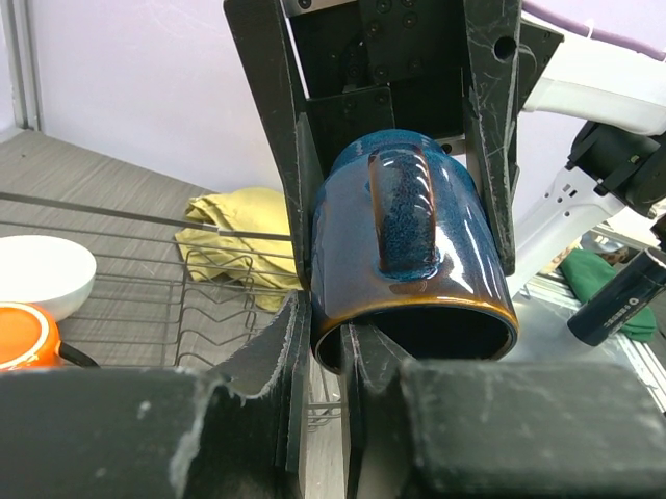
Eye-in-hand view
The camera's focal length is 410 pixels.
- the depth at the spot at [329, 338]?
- It's 12.3 cm away.
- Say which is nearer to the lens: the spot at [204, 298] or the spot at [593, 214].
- Closer: the spot at [593, 214]
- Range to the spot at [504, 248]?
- Maybe 14.3 cm.
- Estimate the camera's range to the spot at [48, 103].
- About 72.7 cm from the camera.
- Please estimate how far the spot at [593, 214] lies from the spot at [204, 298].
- Close to 48.4 cm.
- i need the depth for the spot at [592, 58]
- 29.9 cm from the camera.
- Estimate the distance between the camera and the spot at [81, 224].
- That's 58.8 cm.
